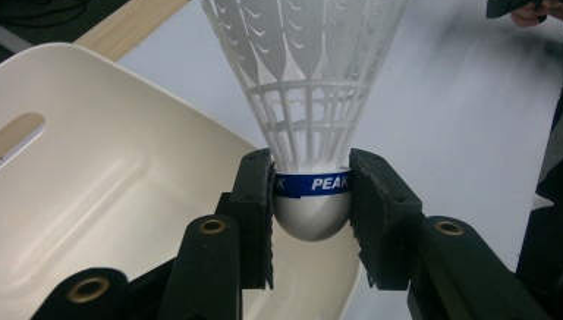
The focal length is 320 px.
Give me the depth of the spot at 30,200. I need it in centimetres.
27.2 cm
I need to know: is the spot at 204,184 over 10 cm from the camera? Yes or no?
Yes
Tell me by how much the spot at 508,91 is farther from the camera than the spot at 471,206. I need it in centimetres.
7.0 cm
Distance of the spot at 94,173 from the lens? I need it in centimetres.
31.3 cm
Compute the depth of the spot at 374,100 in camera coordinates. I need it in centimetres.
39.5 cm
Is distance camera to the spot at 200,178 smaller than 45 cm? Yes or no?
Yes
